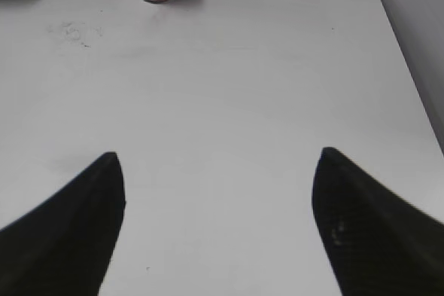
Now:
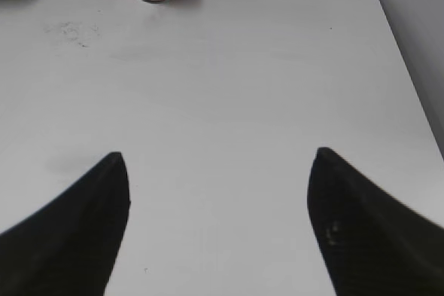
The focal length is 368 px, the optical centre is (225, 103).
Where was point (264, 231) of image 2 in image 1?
[266, 231]
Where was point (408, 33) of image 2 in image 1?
[409, 33]
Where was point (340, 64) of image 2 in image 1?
[342, 64]
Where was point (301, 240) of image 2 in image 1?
[302, 240]
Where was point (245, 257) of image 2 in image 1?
[247, 256]
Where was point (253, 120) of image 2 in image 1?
[254, 120]
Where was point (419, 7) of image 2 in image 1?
[421, 7]
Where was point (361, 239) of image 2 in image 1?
on the gripper
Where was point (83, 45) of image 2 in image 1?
[85, 45]
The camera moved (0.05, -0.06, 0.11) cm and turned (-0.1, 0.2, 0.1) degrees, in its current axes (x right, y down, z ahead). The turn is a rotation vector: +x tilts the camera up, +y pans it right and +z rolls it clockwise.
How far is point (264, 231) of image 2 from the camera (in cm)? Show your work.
Match in image 1: (266, 231)
Lens distortion: small
Without the rotation = (266, 231) rotated by (0.1, -0.2, -0.1) degrees = (265, 230)
Parallax in x = 265 - 264 = 1 px, too small to triangulate
Depth ≈ 32.7 cm
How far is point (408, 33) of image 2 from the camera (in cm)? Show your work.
Match in image 1: (409, 33)
Lens distortion: small
Without the rotation = (409, 33) rotated by (0.1, -0.2, -0.1) degrees = (407, 32)
Parallax in x = 407 - 408 = -1 px, too small to triangulate
Depth ≈ 53.2 cm
